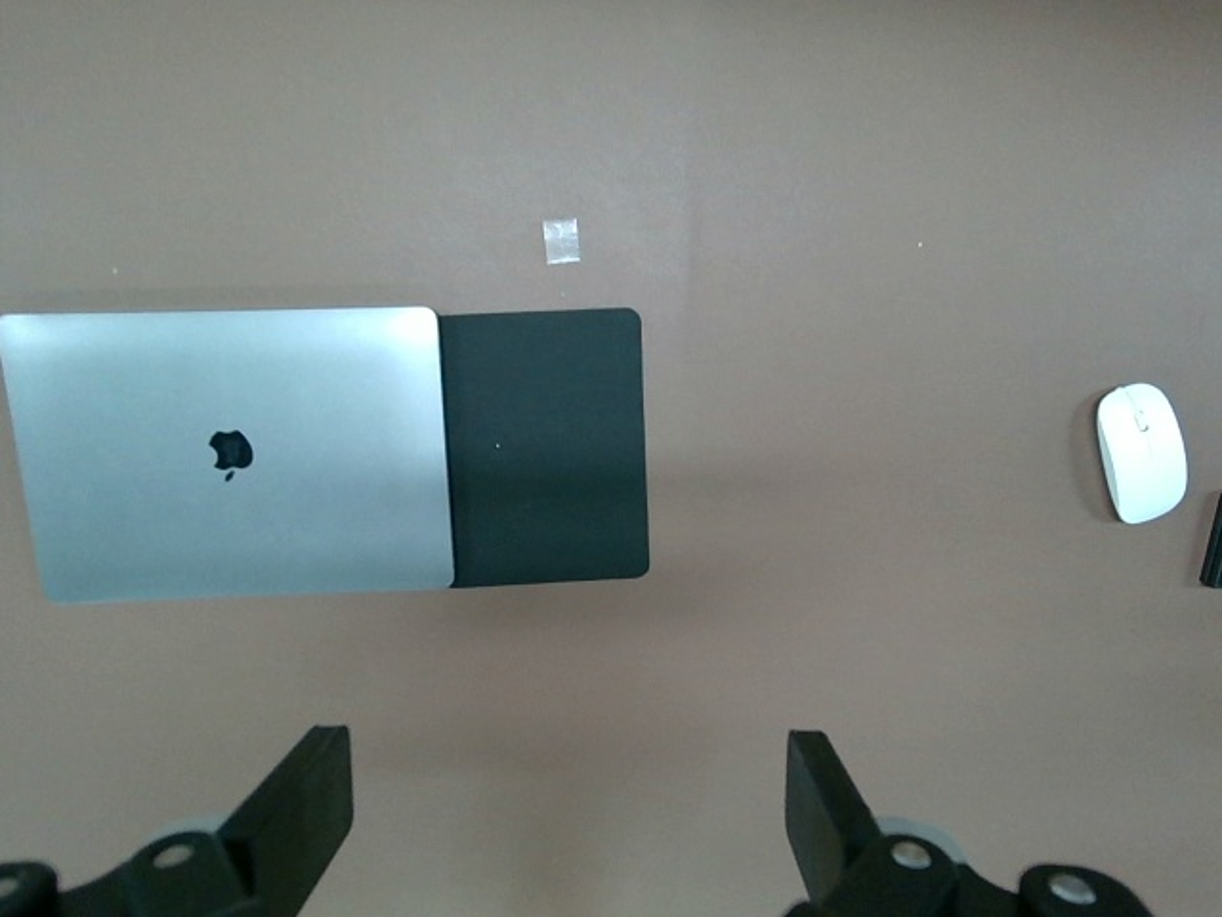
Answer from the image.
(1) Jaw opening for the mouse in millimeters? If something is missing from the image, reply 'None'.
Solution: 64 millimetres
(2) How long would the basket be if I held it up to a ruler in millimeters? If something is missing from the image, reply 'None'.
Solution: None
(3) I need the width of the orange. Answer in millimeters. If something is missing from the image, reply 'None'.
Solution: None
